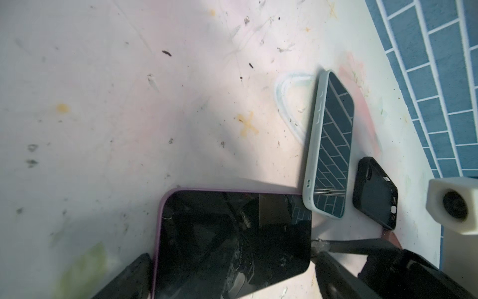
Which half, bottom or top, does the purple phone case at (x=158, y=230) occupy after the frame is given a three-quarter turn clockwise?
Bottom.
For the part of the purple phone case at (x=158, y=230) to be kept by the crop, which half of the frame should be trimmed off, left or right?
Right.
